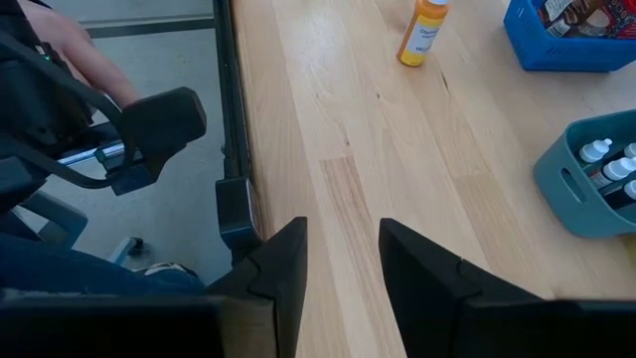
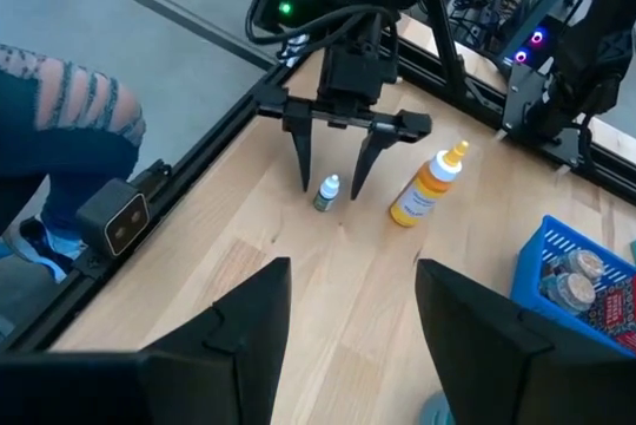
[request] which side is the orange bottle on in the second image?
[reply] right
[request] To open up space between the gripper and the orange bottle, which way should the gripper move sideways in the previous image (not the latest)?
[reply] left
